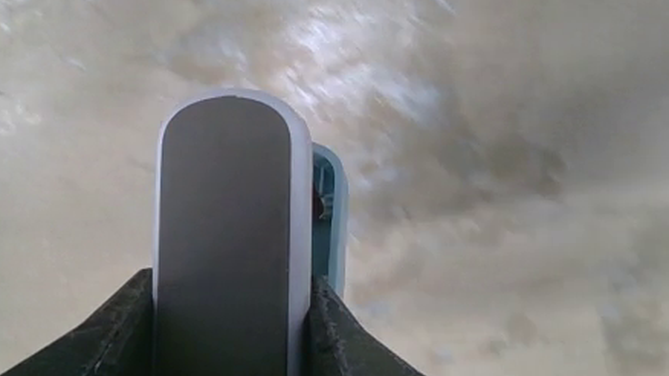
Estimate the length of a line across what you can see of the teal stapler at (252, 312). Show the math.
Real span ~ 2.8 cm
Opposite edges: (154, 309), (307, 315)
Apparent span = sqrt((307 - 154)**2 + (315 - 309)**2) = 153 px
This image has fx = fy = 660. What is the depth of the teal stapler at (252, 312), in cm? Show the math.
Depth = focal length * real span / apparent span = 660 * 2.8 / 153 = 12.1 cm
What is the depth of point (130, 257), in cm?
26.9
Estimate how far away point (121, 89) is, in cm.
23.1
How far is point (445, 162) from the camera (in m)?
0.251
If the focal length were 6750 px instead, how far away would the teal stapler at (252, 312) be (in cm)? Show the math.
Depth = focal length * real span / apparent span = 6750 * 2.8 / 153 = 123.5 cm
